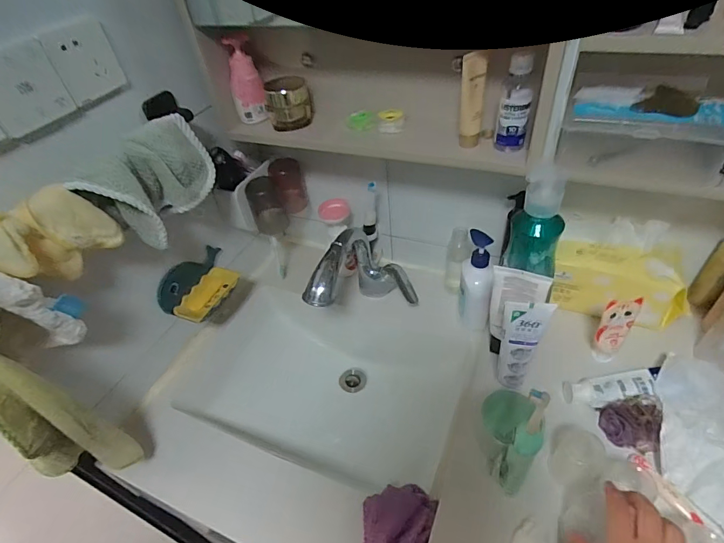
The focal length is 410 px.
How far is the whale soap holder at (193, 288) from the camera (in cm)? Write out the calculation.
Opposite edges: (220, 249), (161, 309)
True size ≈ 15.2 cm
Apparent size = √((220 - 161)² + (309 - 249)²) = 84 px
Distance = focal length × true size / apparent size = 410 × 15.2 / 84 = 74.2 cm
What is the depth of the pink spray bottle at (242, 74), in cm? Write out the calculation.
Opposite edges: (237, 35), (254, 124)
True size ≈ 14.4 cm
Apparent size = √((254 - 237)² + (124 - 35)²) = 91 px
Distance = focal length × true size / apparent size = 410 × 14.4 / 91 = 64.9 cm
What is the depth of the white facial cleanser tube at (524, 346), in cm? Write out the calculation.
Opposite edges: (543, 303), (506, 388)
True size ≈ 11.8 cm
Apparent size = √((543 - 506)² + (388 - 303)²) = 93 px
Distance = focal length × true size / apparent size = 410 × 11.8 / 93 = 52.0 cm
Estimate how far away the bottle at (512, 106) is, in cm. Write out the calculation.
Opposite edges: (526, 50), (506, 151)
True size ≈ 13.1 cm
Apparent size = √((526 - 506)² + (151 - 50)²) = 103 px
Distance = focal length × true size / apparent size = 410 × 13.1 / 103 = 52.1 cm
